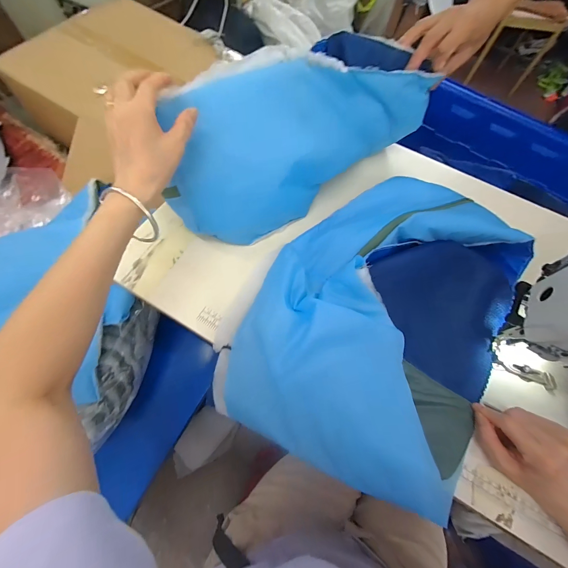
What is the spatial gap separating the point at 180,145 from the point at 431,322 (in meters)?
0.412

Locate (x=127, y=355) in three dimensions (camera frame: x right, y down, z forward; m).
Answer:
(-0.282, 0.129, 0.491)

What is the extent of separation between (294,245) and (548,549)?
480 mm

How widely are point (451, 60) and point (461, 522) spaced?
810mm

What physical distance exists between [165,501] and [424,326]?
96.0 centimetres

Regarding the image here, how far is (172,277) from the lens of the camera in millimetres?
421

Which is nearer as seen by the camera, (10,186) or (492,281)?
(492,281)

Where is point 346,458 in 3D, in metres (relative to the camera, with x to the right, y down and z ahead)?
(0.068, 0.190, 0.296)

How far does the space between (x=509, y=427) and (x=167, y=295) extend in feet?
1.542

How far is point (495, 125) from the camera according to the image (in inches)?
33.14

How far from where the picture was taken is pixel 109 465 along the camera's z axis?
1.538ft

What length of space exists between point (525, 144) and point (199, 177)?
1000mm

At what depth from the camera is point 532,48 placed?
1.540 metres

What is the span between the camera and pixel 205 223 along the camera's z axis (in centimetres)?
40.0

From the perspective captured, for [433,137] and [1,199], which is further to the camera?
[433,137]

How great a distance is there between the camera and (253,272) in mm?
437

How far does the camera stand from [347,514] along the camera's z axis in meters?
0.467

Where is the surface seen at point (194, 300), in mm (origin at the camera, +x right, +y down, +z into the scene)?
(-135, 25, 409)

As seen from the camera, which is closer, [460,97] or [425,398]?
[425,398]

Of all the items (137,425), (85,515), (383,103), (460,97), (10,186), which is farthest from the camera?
(460,97)

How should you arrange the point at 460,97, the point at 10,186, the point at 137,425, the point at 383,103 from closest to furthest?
the point at 383,103
the point at 137,425
the point at 10,186
the point at 460,97

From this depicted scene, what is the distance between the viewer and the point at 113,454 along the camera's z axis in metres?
0.480

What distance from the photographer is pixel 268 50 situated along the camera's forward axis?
13.65 inches
